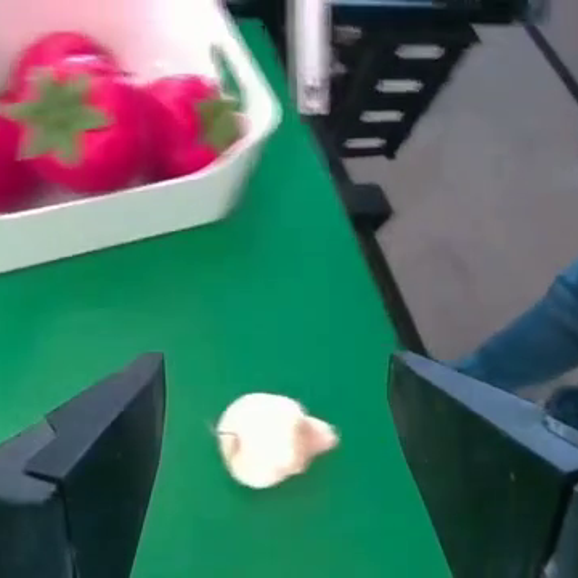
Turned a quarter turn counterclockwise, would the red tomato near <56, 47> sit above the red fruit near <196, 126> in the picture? no
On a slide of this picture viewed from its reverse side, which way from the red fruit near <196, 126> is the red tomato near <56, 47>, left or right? right
